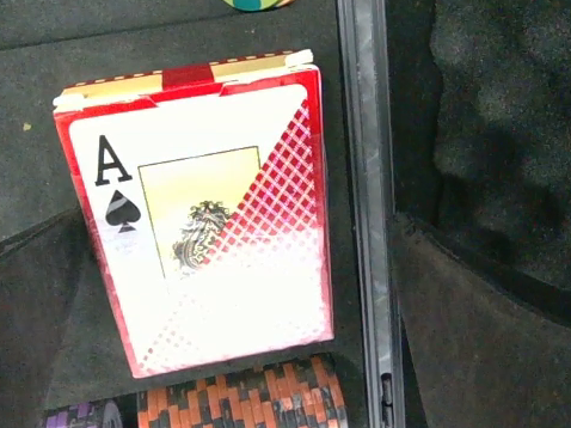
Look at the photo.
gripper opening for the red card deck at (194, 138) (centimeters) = 6.5
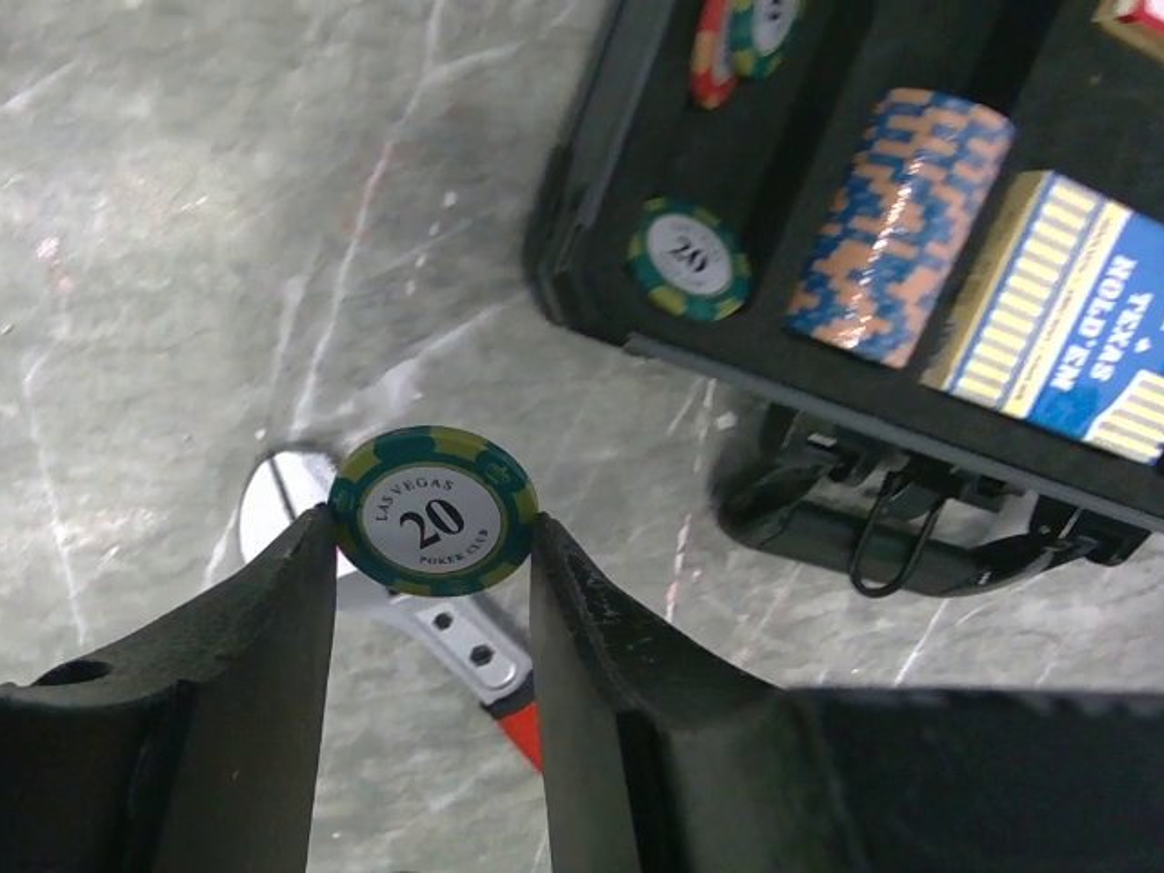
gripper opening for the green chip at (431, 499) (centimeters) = 3.8
